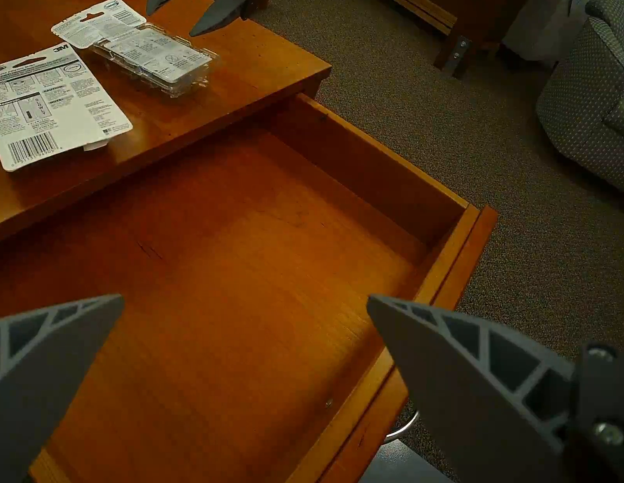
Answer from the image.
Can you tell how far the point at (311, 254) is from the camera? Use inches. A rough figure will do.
About 17 in.

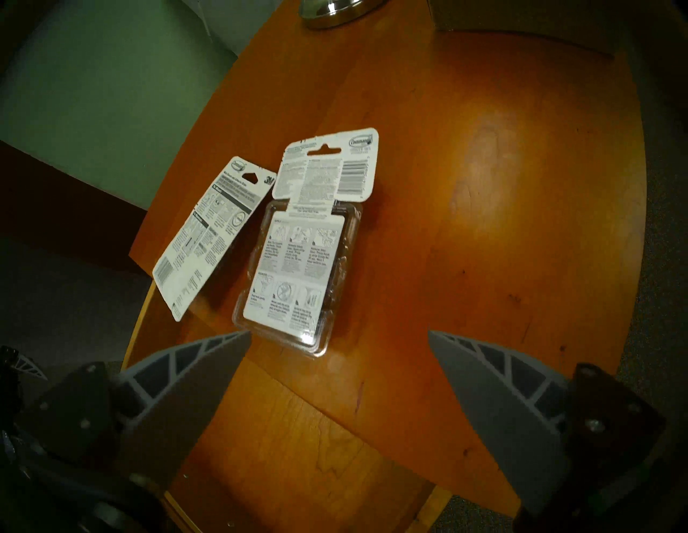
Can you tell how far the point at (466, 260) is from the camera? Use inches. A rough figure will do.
About 7 in.

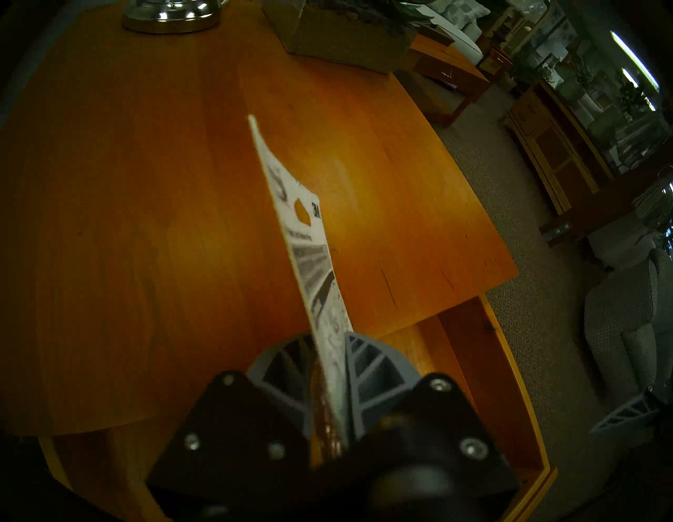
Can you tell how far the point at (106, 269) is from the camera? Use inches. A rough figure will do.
About 5 in.

